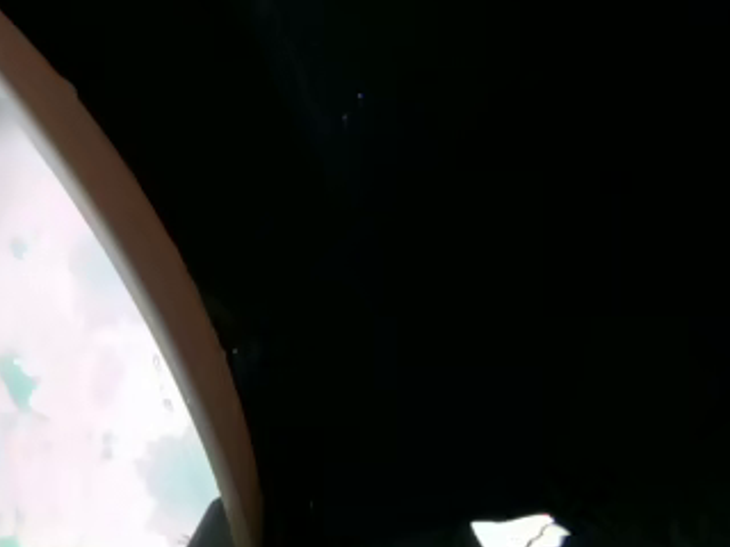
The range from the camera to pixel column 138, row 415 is 4in.
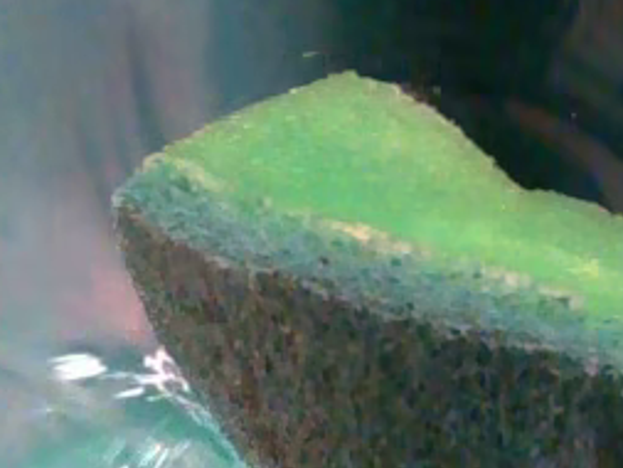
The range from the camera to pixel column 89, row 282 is 6in.
